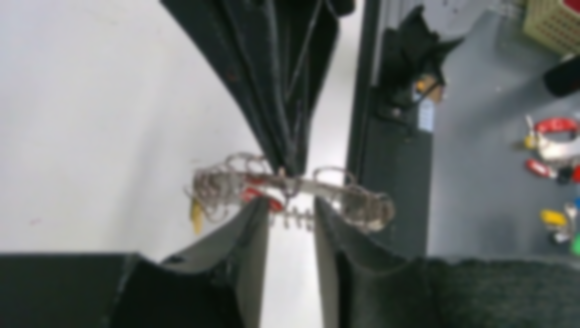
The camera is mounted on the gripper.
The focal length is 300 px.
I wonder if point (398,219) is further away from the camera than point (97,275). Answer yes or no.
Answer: Yes
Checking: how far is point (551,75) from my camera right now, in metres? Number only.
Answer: 0.639
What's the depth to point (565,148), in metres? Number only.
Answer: 0.603
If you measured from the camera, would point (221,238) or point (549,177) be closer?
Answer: point (221,238)
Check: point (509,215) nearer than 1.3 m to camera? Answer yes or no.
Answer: Yes
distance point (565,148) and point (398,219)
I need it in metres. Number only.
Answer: 0.421
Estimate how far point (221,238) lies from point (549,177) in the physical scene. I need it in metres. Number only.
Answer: 0.723
